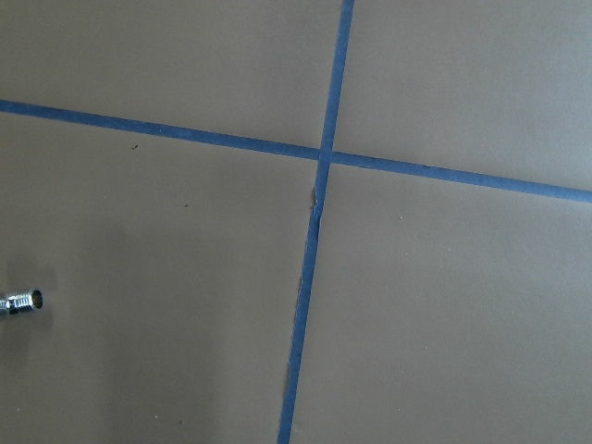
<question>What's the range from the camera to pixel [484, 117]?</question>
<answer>Somewhere near 37.4 cm.</answer>
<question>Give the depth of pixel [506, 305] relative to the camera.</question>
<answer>The camera is 36.9 cm from pixel [506, 305].</answer>
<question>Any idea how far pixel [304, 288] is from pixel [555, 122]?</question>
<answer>Looks like 26.5 cm.</answer>
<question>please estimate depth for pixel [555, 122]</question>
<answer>Roughly 37.7 cm.</answer>
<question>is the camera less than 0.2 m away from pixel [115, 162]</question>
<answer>No</answer>
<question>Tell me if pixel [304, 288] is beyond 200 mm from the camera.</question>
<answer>Yes</answer>
